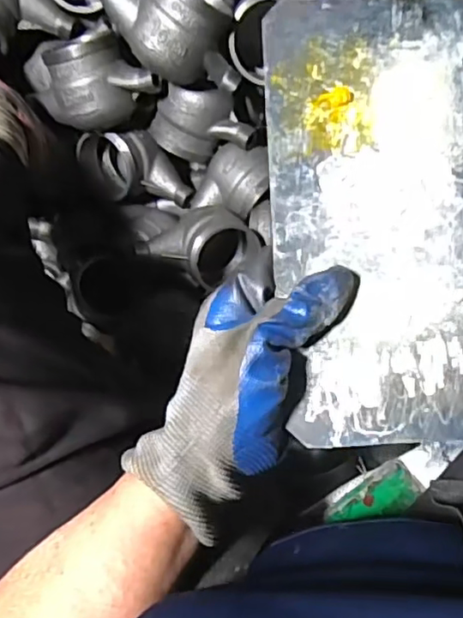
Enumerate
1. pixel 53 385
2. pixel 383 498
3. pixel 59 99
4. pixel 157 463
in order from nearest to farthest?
1. pixel 157 463
2. pixel 53 385
3. pixel 383 498
4. pixel 59 99

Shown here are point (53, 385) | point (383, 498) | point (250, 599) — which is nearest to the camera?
point (250, 599)

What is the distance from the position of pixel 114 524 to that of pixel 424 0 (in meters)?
0.315

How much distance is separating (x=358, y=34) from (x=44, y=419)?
259 millimetres

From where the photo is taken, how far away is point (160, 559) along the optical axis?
0.278m

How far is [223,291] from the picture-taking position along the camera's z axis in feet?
0.993

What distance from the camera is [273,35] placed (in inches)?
12.87

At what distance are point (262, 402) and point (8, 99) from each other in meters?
0.456

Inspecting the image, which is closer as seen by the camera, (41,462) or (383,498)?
(41,462)

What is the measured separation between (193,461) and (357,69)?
22.1 cm

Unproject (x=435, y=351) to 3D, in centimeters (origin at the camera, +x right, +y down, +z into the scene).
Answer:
(10.5, 2.2, 29.6)

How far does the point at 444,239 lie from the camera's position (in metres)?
0.307

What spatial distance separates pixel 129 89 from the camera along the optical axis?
62.0cm

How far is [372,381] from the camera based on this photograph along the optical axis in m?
0.294

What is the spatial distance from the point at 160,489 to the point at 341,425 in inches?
3.77

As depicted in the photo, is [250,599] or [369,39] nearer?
[250,599]

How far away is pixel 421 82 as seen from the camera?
1.055 feet

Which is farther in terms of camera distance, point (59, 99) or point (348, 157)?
point (59, 99)

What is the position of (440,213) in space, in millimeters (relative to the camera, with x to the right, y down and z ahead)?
(110, -49, 309)

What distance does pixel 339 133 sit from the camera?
12.48 inches

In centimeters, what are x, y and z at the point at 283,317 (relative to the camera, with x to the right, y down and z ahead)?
(2.5, 0.5, 27.8)

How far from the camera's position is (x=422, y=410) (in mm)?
292

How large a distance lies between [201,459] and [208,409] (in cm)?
2.6
